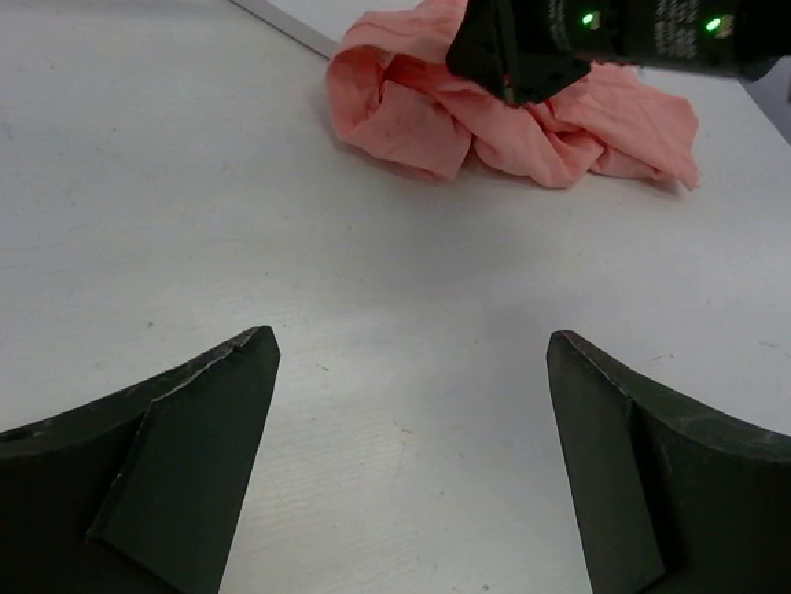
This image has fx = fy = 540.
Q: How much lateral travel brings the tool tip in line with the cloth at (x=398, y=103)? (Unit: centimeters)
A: 1.8 centimeters left
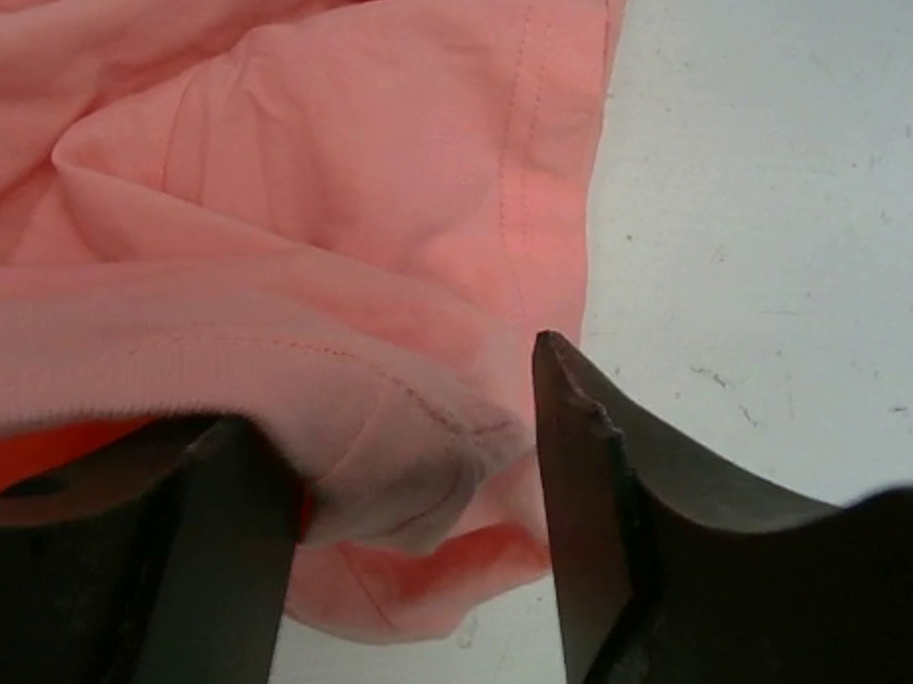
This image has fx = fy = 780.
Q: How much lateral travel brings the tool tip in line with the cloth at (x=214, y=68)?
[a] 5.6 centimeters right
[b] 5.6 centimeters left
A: [b]
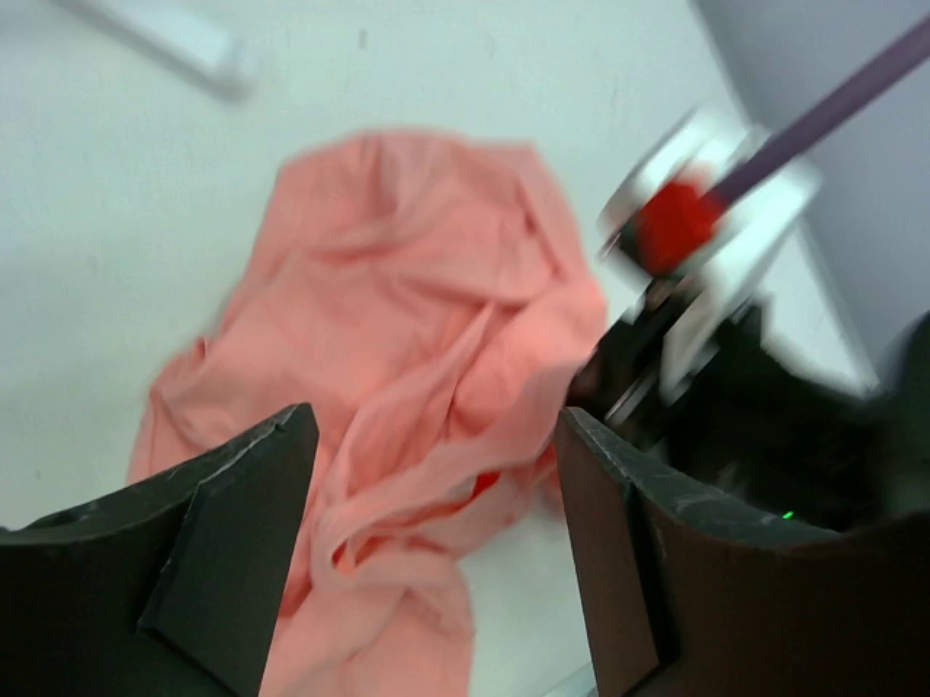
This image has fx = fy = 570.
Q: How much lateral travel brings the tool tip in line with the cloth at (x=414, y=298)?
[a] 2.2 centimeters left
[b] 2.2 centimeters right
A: [a]
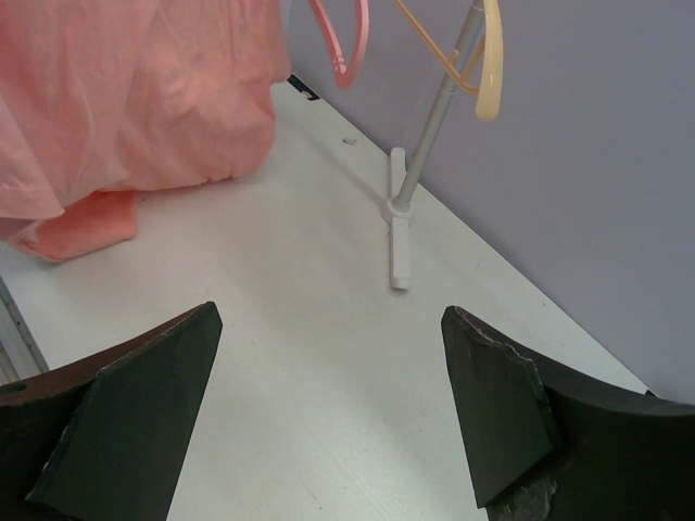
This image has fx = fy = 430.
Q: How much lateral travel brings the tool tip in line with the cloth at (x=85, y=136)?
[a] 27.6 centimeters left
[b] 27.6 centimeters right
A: [a]
